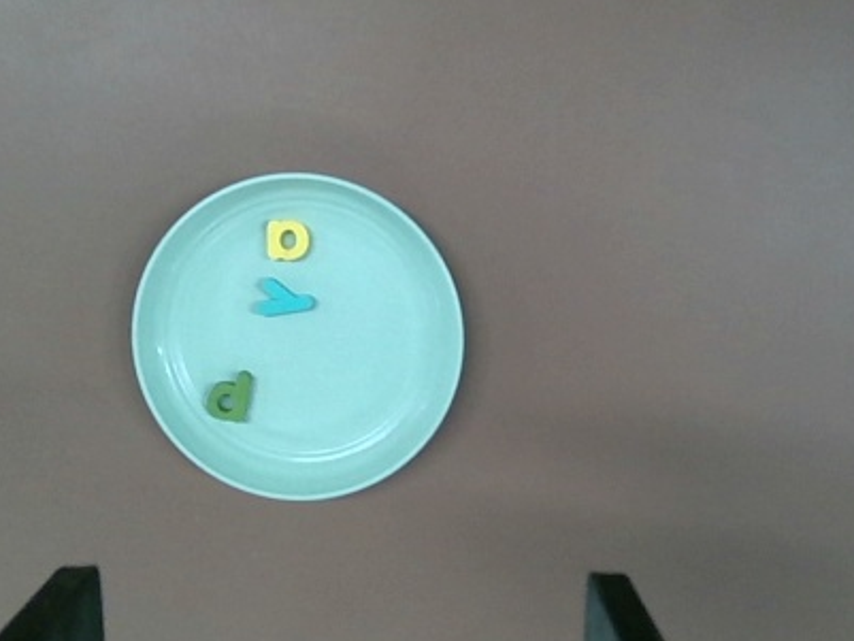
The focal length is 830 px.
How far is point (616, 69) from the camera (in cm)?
49.9
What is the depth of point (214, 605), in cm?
54.3
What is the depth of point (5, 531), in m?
0.538
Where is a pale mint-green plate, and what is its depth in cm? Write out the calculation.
Location: (360, 371)
Opposite edges: (133, 337), (463, 337)
Span in the image = 463 - 133 = 330 px
Actual span ≈ 19.9 cm
Depth = focal length · actual span / span in the image = 830 · 19.9 / 330 = 50.1 cm
